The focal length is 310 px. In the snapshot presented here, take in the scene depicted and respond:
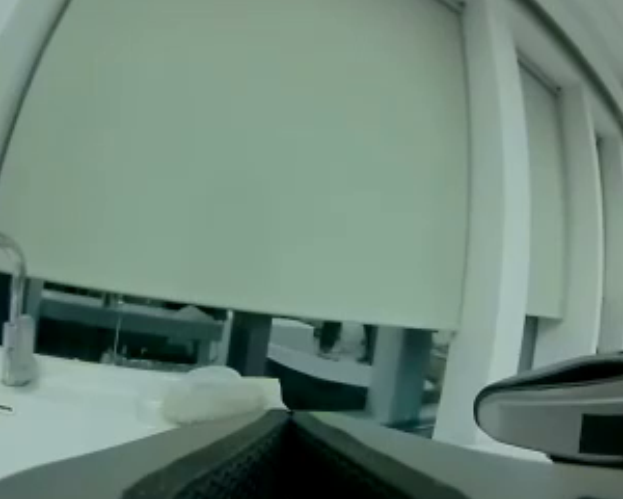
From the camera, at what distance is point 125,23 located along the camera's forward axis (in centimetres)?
69.4

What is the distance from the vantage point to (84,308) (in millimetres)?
1084

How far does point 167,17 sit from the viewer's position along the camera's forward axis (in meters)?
0.746

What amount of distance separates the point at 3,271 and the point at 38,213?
0.171 m

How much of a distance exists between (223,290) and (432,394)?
129.0 centimetres

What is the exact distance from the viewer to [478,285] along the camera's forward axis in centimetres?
112.5

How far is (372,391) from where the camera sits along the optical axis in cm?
151.2

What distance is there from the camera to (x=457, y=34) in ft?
4.304

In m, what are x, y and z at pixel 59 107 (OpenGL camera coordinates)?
(-0.639, 0.375, -0.619)

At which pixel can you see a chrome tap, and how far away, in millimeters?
(19,346), 361 millimeters

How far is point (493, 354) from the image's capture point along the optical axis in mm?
1021

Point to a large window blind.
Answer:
(239, 104)

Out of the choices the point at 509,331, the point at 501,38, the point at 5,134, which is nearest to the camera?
the point at 5,134

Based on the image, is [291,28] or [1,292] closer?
[1,292]

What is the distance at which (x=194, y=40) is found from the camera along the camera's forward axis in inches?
30.68

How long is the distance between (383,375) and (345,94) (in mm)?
1261

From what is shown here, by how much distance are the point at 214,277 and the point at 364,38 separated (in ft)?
3.309

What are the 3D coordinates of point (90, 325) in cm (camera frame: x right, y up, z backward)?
(-90.4, -31.2, -108.3)

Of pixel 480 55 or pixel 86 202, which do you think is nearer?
pixel 86 202
